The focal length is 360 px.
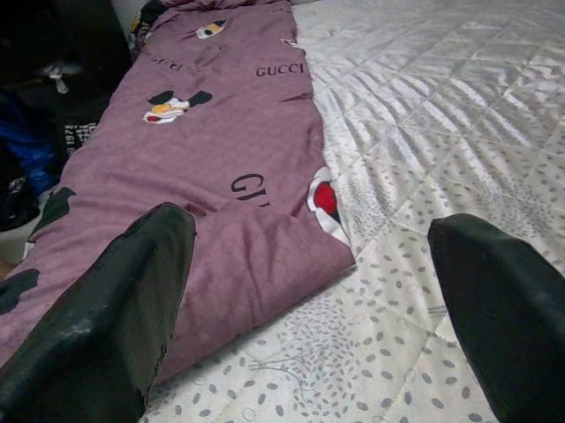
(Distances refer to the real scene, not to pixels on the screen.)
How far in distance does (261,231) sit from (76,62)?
0.968 metres

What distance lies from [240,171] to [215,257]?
0.200 m

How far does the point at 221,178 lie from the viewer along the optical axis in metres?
0.484

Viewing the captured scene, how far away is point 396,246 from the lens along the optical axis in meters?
0.373

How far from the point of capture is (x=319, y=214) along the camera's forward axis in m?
0.384

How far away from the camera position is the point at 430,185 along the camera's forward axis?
1.436 feet

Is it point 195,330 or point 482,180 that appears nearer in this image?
point 195,330

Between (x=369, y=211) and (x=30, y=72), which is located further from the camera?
(x=30, y=72)

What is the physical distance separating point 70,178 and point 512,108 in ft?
2.223

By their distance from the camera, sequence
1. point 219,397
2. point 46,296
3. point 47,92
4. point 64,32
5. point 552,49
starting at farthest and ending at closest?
point 47,92, point 64,32, point 552,49, point 46,296, point 219,397

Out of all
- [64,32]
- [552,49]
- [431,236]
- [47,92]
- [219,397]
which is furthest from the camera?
[47,92]

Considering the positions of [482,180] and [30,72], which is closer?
[482,180]

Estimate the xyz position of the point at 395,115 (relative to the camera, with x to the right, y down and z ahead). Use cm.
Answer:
(18.2, -14.5, 57.6)

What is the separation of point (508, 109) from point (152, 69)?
0.747 m

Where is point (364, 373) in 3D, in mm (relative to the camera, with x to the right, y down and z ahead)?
(65, 130, 280)

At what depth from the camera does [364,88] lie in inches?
26.33

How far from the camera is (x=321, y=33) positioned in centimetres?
96.5

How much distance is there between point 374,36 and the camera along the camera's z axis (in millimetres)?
881

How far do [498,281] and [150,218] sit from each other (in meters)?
0.076

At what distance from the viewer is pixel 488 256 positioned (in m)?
0.074

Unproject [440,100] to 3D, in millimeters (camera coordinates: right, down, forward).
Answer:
(263, -175, 593)

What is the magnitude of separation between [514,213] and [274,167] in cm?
28.0

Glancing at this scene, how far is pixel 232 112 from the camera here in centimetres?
63.7
